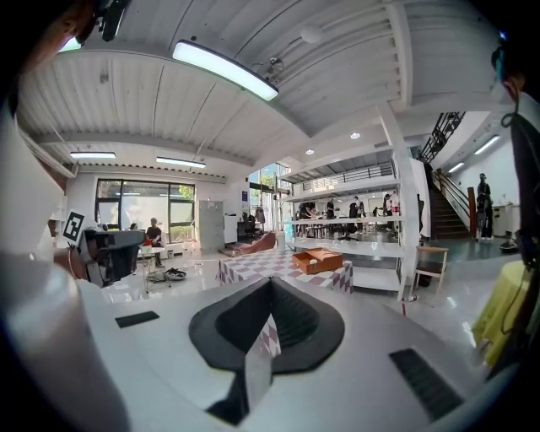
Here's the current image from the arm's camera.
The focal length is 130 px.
Question: Can you tell if point 179,237 is more than 9 m away from the camera? Reply YES or NO.
Answer: NO

Question: Which of point 234,184 or point 213,227 is the shorter distance from the camera?
Answer: point 213,227

Question: How far from the camera would you say point 165,124 is? Give it in m.
Answer: 1.67

Question: Would you say point 342,104 lies more than 0.79 m from where the camera is? Reply YES or NO.
Answer: YES

Question: how far between point 234,184 and point 342,104
Give it in m.
Answer: 4.79

Question: Determine the distance from point 213,227 to point 165,124. Give it in m.
Answer: 3.45

Question: From the camera's viewpoint, is point 191,181 closer in than point 234,123? Reply YES or NO.
Answer: NO

